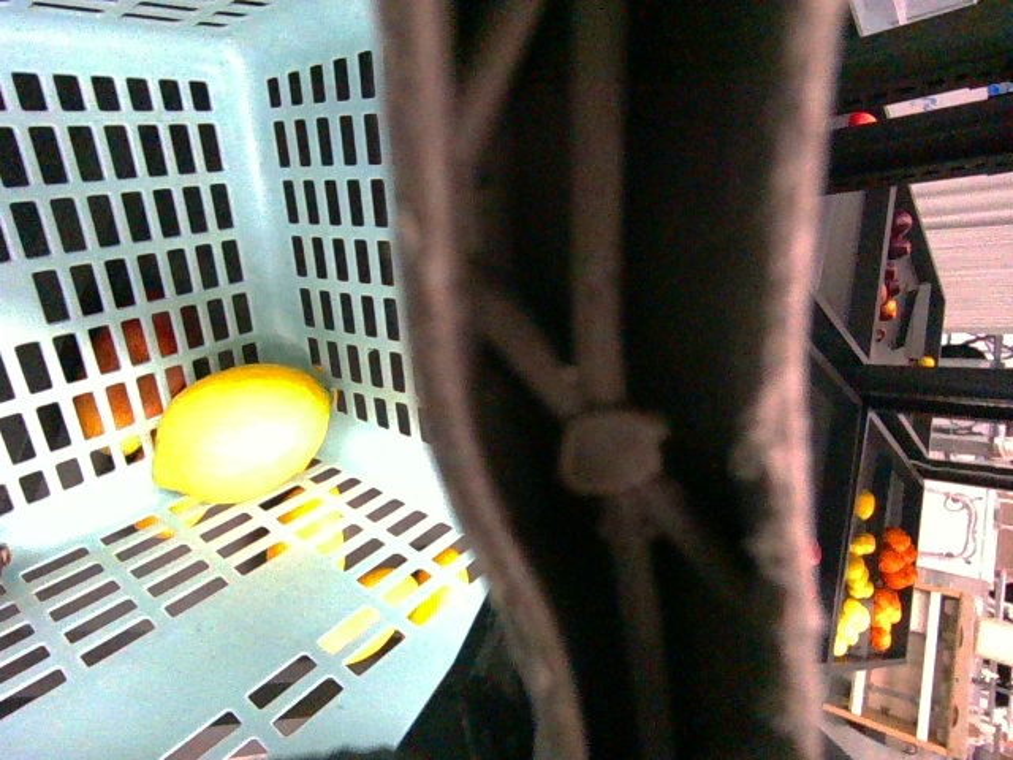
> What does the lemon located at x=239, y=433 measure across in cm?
The breadth of the lemon located at x=239, y=433 is about 7.9 cm.
